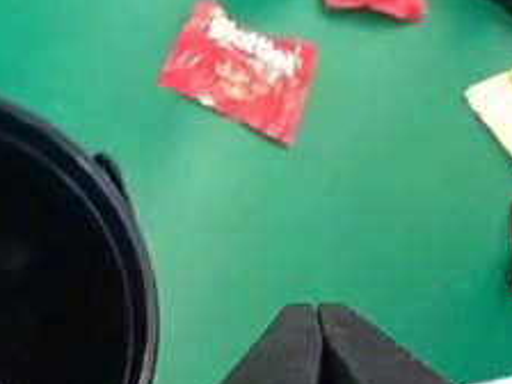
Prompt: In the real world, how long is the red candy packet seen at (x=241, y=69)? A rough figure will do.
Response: approximately 8 centimetres

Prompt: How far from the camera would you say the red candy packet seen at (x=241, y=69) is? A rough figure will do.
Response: approximately 43 centimetres

